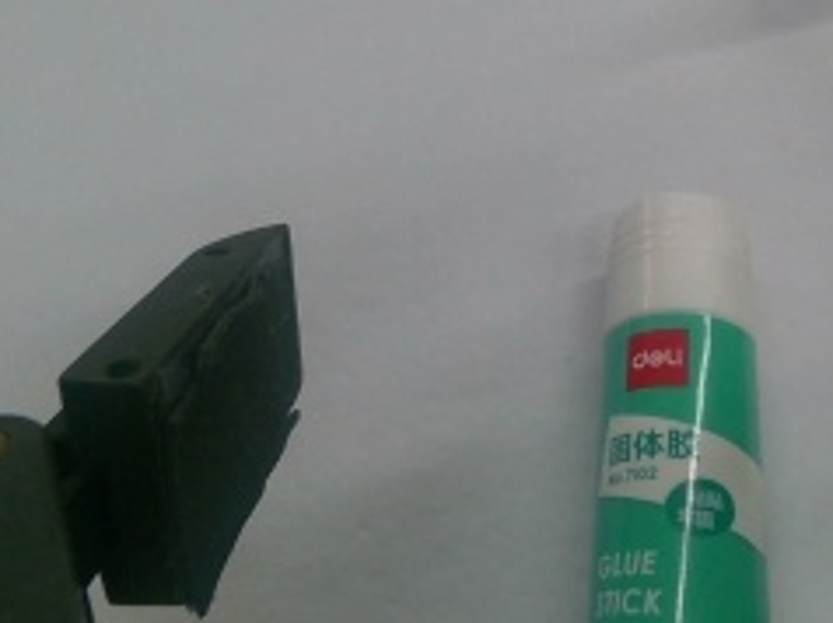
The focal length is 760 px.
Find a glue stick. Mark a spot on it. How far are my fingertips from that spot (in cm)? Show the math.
Where the fingertips would meet: pixel (568, 272), depth ≈ 11.2 cm
Glue stick: pixel (677, 530), depth ≈ 10.3 cm
Forward = object depth − fingertip depth = 10.3 − 11.2 = -0.9 cm
Right of the fingertips ≈ 1.4 cm
Down from the fingertips ≈ 3.5 cm
Total distance = √(forward² + right² + down²) = √((-0.9)² + 1.4² + 3.5²) = 3.9 cm
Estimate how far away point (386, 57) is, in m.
0.189
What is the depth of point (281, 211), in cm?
16.0
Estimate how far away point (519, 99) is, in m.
0.184
